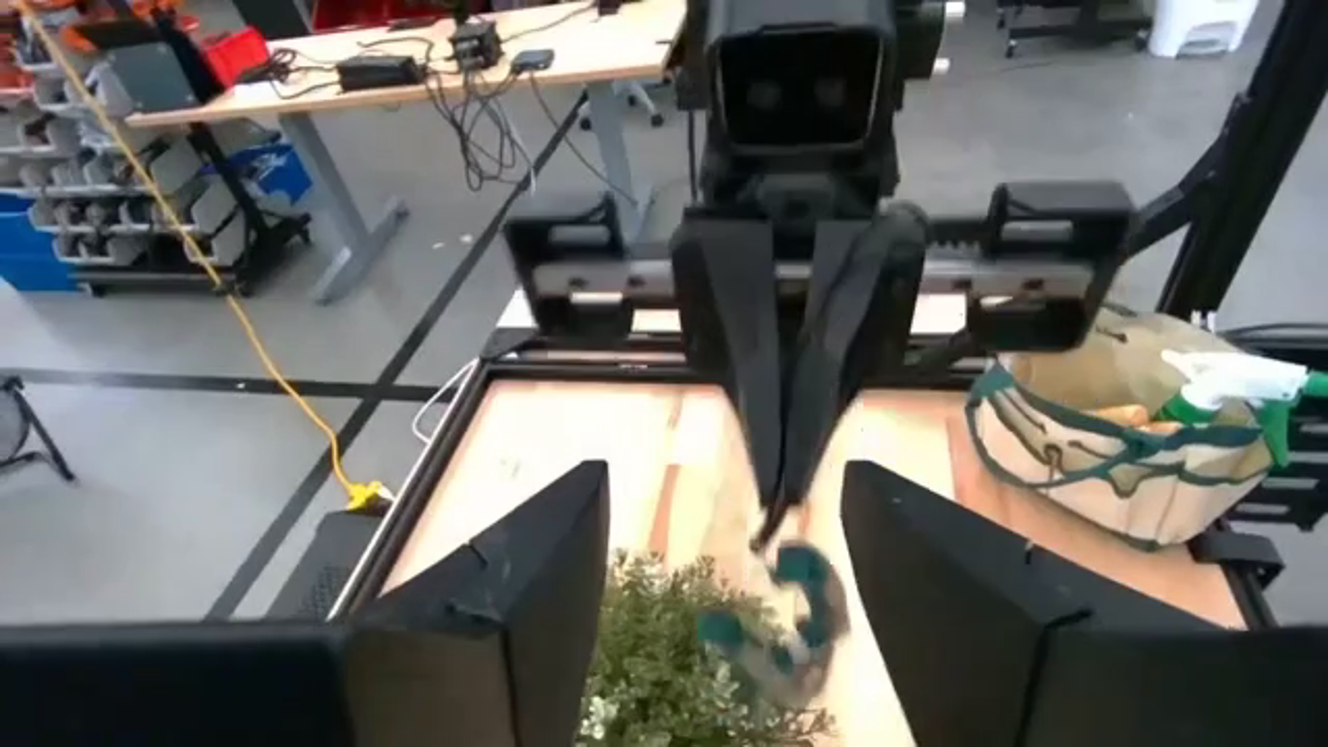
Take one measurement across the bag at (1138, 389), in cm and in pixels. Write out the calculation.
True size ≈ 17.5 cm
Edges: (1080, 514), (1172, 319)
Apparent size = sqrt((1172 - 1080)^2 + (514 - 319)^2) = 216 px
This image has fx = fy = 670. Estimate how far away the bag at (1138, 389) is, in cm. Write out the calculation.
Distance from the camera = focal length * true size / apparent size = 670 * 17.5 / 216 = 54.3 cm
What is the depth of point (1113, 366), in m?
0.563
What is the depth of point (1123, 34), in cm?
336.6
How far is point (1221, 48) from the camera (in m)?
3.067
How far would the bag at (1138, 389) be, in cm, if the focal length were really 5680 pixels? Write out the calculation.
Distance from the camera = focal length * true size / apparent size = 5680 * 17.5 / 216 = 460.2 cm
